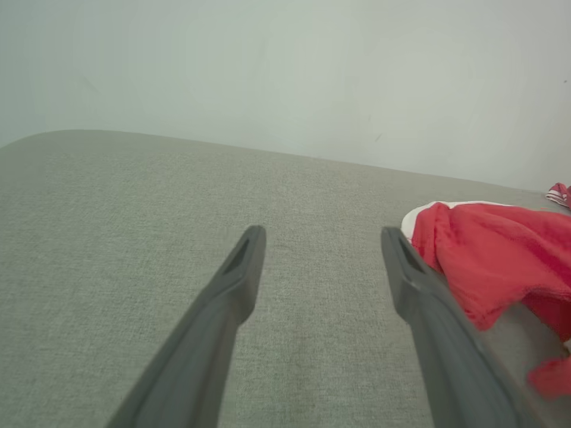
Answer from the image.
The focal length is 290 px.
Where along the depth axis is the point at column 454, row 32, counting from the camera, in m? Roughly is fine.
Roughly 0.53 metres from the viewpoint.
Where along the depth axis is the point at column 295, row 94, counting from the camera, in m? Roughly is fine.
Roughly 0.59 metres from the viewpoint.
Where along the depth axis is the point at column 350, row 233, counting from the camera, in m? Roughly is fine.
Roughly 0.28 metres from the viewpoint.
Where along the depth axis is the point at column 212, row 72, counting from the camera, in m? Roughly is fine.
Roughly 0.57 metres from the viewpoint.
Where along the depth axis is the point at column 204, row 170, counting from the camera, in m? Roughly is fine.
Roughly 0.36 metres from the viewpoint.
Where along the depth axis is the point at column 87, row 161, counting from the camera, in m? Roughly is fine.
Roughly 0.35 metres from the viewpoint.
